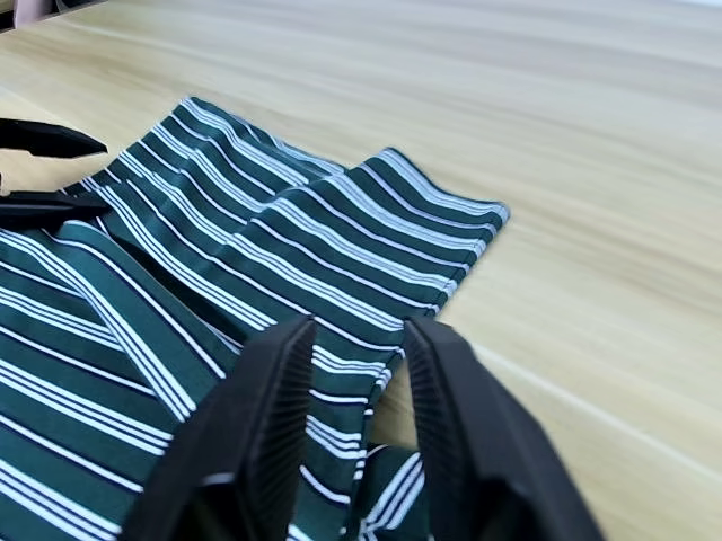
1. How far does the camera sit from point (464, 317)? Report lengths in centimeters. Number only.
18.6
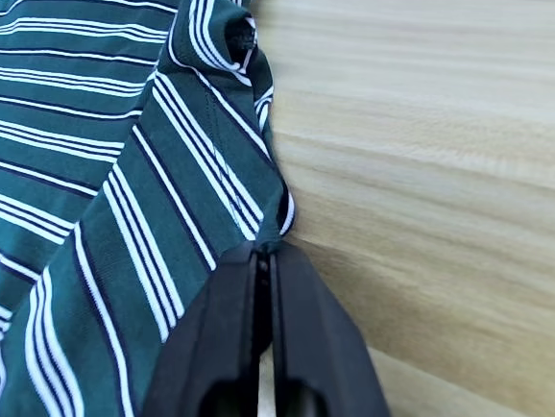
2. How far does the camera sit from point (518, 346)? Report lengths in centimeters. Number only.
8.6
